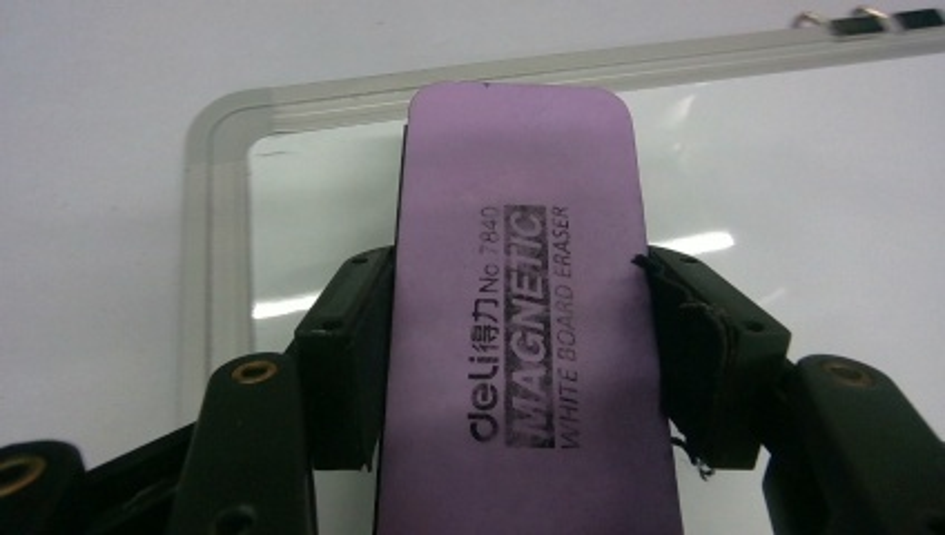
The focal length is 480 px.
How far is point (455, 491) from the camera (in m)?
0.072
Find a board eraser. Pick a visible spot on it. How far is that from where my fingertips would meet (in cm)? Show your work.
Where the fingertips would meet: pixel (516, 295), depth ≈ 11.2 cm
Board eraser: pixel (527, 451), depth ≈ 7.5 cm
Ahead = object depth - fingertip depth = 7.5 - 11.2 = -3.7 cm
Right of the fingertips ≈ -0.2 cm
Down from the fingertips ≈ 2.2 cm
Total distance = √(ahead² + right² + down²) = √((-3.7)² + (-0.2)² + 2.2²) = 4.3 cm
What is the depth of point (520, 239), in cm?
8.7
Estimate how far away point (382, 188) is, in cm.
13.9
